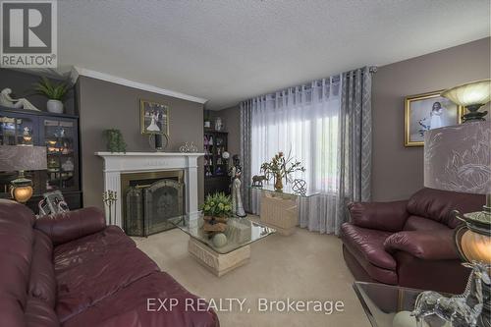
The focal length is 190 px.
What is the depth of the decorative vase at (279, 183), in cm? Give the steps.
Opposite edges: (278, 173), (278, 192)
True size: about 30.6 cm
Apparent size = 192 - 173 = 19 px
Depth = focal length * true size / apparent size = 190 * 30.6 / 19 = 306.0 cm
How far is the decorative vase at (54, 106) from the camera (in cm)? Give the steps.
Opposite edges: (46, 106), (63, 106)
True size: about 23.6 cm
Apparent size = 63 - 46 = 17 px
Depth = focal length * true size / apparent size = 190 * 23.6 / 17 = 263.8 cm
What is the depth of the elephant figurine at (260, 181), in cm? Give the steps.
Opposite edges: (251, 179), (267, 179)
True size: about 27.3 cm
Apparent size = 267 - 251 = 16 px
Depth = focal length * true size / apparent size = 190 * 27.3 / 16 = 324.2 cm
